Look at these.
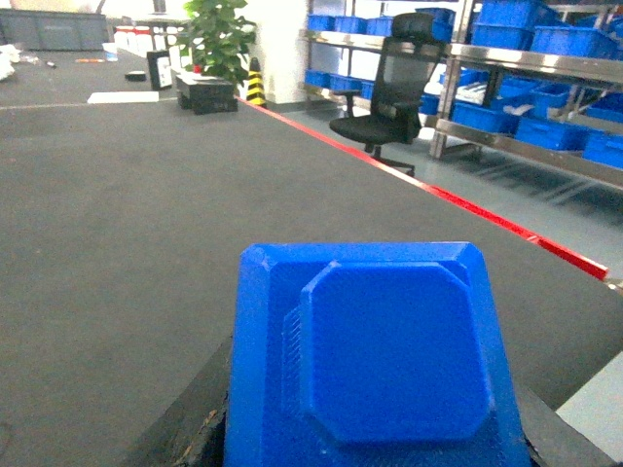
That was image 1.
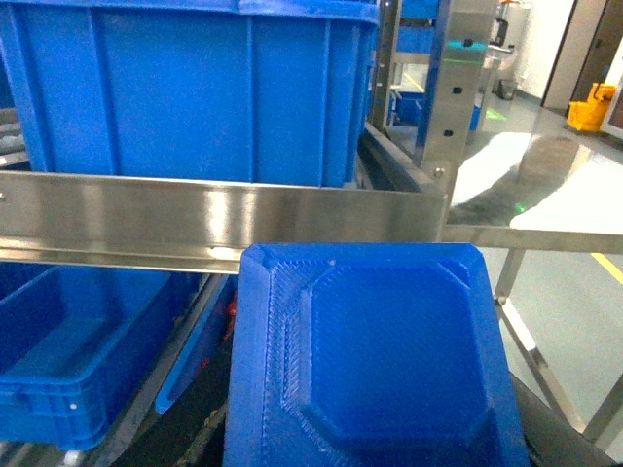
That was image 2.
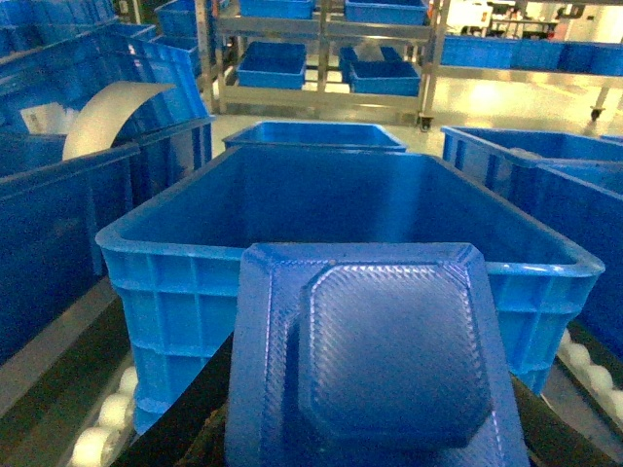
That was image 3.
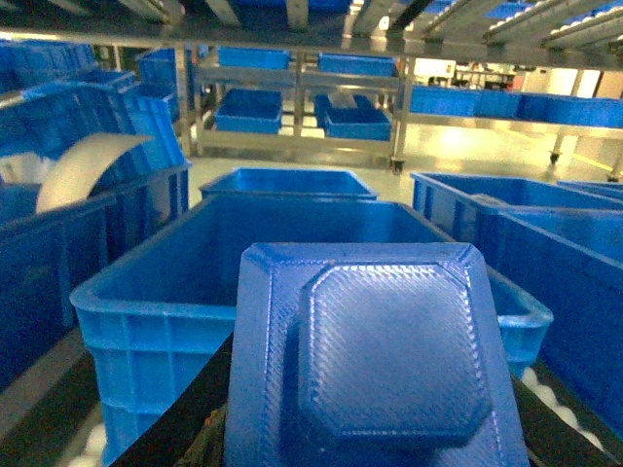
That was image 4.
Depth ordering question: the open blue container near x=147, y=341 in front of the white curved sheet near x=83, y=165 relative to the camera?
yes

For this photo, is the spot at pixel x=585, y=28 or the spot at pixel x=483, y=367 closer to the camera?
the spot at pixel x=483, y=367

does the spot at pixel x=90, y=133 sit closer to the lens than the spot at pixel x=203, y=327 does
no

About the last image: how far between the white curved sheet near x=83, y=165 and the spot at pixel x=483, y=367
Straight line: 63.9 cm.

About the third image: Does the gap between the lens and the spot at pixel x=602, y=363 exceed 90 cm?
no

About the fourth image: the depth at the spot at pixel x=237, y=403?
It's roughly 6.2 cm from the lens.

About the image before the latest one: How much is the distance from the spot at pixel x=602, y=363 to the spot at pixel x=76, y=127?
Around 73.1 cm, point to point.

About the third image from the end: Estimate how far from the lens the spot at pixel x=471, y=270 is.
About 6.6 cm from the camera.

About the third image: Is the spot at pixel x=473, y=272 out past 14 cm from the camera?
no

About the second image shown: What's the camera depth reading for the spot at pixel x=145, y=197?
It's 36.9 cm away.

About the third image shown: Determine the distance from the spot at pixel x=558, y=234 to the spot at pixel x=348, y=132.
Close to 79.8 cm.

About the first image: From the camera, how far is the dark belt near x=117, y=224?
Estimated at 58.5 cm.

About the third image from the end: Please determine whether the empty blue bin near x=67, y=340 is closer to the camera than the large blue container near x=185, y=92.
no

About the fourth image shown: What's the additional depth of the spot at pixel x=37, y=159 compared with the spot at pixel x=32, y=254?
The gap is 20.5 cm.

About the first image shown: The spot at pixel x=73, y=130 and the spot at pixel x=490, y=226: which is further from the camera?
The more distant is the spot at pixel x=73, y=130.

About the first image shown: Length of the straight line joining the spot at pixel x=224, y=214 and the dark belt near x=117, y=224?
Approximately 15.7 cm.

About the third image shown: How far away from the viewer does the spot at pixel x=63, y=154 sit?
The spot at pixel x=63, y=154 sits about 57.0 cm away.

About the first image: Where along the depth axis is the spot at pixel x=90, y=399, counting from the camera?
It's 32.3 cm away.

